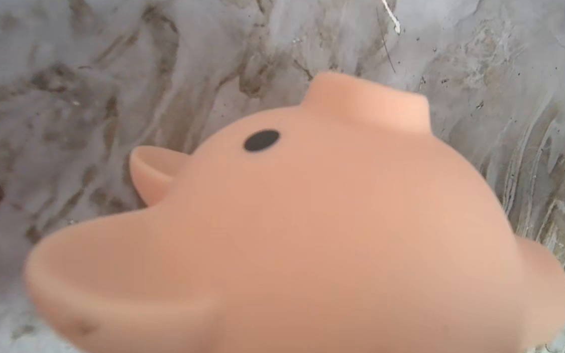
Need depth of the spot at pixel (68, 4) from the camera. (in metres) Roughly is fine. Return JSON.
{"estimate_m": 0.12}
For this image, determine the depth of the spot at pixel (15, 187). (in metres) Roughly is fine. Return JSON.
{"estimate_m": 0.12}
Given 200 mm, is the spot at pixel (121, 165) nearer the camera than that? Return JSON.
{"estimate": true}
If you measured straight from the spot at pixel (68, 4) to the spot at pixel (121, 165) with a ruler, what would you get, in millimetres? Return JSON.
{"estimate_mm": 47}
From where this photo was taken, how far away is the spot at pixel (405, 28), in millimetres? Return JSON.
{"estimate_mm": 147}
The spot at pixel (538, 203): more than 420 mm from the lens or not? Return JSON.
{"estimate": false}
